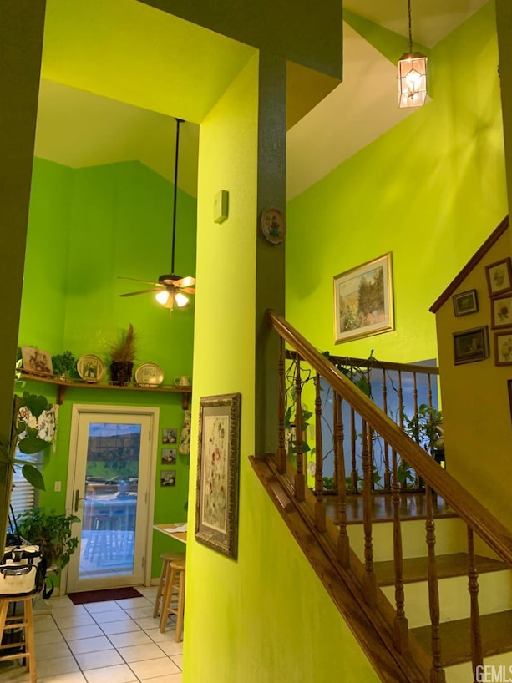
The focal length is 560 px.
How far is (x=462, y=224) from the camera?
5.15m

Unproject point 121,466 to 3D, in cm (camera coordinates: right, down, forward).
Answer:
(-179, 166, 738)

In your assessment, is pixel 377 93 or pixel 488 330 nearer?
pixel 488 330

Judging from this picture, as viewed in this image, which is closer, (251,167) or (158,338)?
(251,167)

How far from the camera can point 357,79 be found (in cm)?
587

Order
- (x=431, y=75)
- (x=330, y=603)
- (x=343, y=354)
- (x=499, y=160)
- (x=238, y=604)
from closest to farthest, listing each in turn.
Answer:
(x=330, y=603) < (x=238, y=604) < (x=499, y=160) < (x=431, y=75) < (x=343, y=354)

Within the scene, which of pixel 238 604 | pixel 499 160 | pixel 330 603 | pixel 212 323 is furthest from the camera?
pixel 499 160

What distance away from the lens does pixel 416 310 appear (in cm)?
558

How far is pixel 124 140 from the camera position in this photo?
7.20 m

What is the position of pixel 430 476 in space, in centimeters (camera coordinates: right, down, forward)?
(62, 48, 198)

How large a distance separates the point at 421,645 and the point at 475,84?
4.81 meters

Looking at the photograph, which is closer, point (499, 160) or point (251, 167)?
point (251, 167)

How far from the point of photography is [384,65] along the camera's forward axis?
567 cm

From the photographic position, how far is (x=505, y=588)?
9.29 feet

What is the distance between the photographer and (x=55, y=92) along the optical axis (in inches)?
223

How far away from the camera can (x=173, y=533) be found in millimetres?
5891

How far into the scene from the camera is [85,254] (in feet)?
24.4

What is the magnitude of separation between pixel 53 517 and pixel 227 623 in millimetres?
3912

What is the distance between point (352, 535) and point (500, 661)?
762 millimetres

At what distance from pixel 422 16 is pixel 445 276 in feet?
8.32

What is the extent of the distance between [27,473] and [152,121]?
19.0ft

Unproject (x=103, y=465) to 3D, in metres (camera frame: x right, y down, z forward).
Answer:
(-1.99, 1.63, 7.27)

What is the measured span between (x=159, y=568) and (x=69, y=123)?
5.65m
